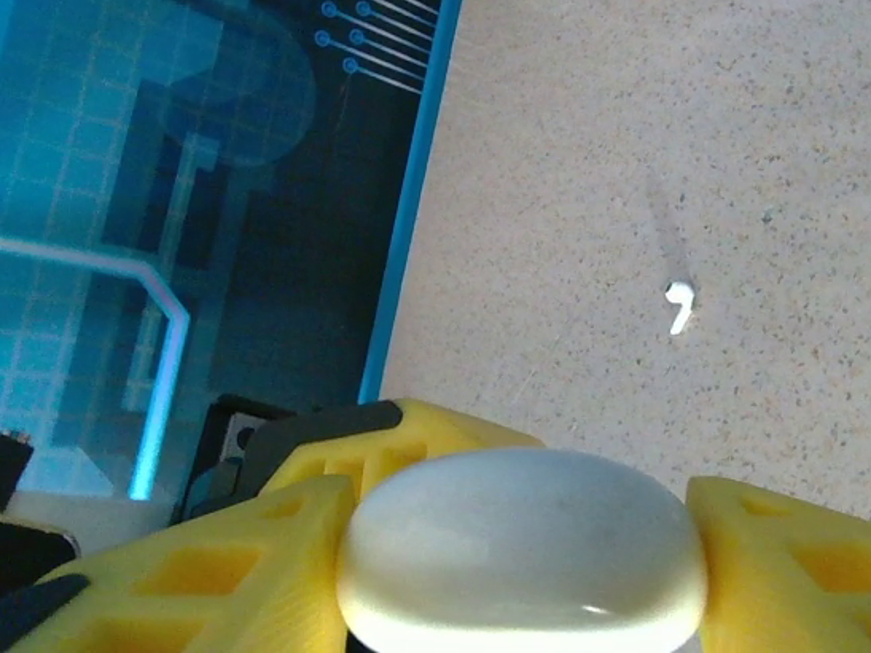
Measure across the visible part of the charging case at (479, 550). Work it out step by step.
Actual size ~ 4.5 cm
Opposite edges: (343, 550), (701, 550)
Size in pixels = 701 - 343 = 358 px
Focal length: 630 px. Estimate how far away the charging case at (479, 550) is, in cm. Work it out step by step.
Distance = focal length * actual size / size in pixels = 630 * 4.5 / 358 = 7.9 cm
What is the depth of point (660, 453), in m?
0.360
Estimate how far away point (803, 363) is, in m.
0.301
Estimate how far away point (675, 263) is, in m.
0.381
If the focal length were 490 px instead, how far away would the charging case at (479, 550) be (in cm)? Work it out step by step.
Distance = focal length * actual size / size in pixels = 490 * 4.5 / 358 = 6.2 cm
